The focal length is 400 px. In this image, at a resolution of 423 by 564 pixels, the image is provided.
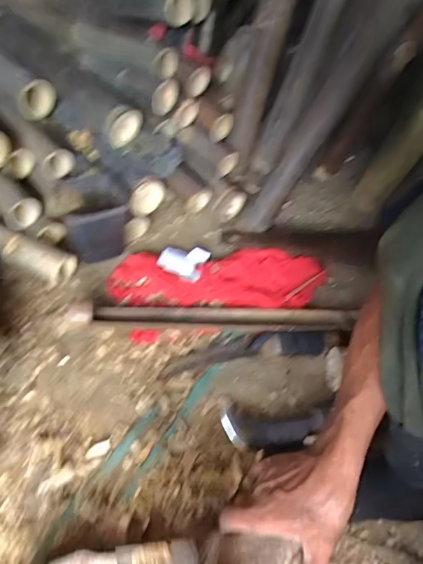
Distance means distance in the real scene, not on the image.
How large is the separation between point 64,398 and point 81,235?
26.8 centimetres

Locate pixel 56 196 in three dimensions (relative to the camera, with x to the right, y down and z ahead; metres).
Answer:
(-0.276, -0.151, 0.708)

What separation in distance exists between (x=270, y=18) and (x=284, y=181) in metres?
0.313

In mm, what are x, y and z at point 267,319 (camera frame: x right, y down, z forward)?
(93, 64, 687)

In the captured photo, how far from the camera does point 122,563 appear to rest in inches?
13.51

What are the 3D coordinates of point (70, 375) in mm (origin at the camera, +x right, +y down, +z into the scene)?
(-217, 144, 598)

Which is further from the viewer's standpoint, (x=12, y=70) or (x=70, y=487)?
(x=12, y=70)

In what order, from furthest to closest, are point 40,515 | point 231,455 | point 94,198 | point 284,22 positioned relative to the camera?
1. point 284,22
2. point 94,198
3. point 231,455
4. point 40,515

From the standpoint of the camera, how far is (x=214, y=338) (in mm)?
667

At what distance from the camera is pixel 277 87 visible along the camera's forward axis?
94.7 cm

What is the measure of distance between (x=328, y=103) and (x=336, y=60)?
71mm

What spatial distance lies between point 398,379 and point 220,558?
279 mm

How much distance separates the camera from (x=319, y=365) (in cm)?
64.3

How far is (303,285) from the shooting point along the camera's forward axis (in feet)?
2.480

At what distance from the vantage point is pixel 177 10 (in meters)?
0.816

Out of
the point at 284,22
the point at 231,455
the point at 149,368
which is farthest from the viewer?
the point at 284,22

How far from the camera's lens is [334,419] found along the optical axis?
0.425 m

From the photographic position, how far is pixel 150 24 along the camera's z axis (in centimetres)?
89.2

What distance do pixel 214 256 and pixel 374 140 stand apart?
0.576m

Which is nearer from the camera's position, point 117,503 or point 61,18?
point 117,503

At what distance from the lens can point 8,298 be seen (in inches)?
26.41

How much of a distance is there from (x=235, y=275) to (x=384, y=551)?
0.461m

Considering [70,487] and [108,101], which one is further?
[108,101]
